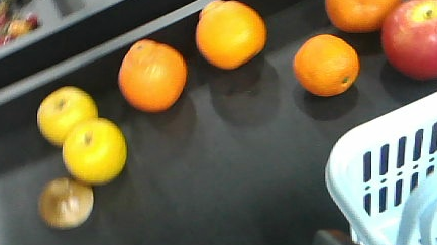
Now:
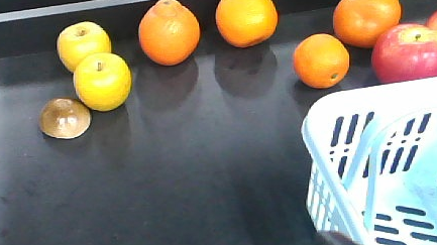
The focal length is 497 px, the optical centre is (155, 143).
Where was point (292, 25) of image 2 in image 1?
[282, 25]
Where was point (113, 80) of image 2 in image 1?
[105, 149]
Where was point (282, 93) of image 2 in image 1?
[292, 110]
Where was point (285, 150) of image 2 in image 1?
[312, 181]
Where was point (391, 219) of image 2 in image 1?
out of view
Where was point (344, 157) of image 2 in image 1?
[383, 188]
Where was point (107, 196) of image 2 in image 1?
out of view
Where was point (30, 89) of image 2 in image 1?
[24, 174]
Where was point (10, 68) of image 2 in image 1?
out of view
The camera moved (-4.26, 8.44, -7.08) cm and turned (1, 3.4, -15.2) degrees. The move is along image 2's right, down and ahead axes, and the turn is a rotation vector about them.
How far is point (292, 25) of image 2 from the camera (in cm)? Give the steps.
Same point in image 1: (282, 25)
Lens distortion: small
With the camera's turn undone = (282, 25) rotated by (-1, -3.4, 15.2) degrees = (276, 69)
Shift in y = 69 − 25 = 44 px
Pixels from centre = 69 − 143 = -74 px
Depth = (focal length × move down − pixels from centre × move ahead) / shift = (497 × 8.44 − (-74) × (-7.08)) / 44 = (4194.68 − 523.92) / 44 = 3670.76 / 44 = 83.4 cm
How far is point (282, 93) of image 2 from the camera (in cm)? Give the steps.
Same point in image 1: (292, 110)
Lens distortion: small
With the camera's turn undone = (292, 110) rotated by (-1, -3.4, 15.2) degrees = (264, 152)
Shift in y = 152 − 93 = 59 px
Pixels from centre = 152 − 143 = 9 px
Depth = (focal length × move down − pixels from centre × move ahead) / shift = (497 × 8.44 − 9 × (-7.08)) / 59 = (4194.68 − (-63.72)) / 59 = 4258.4 / 59 = 72.2 cm
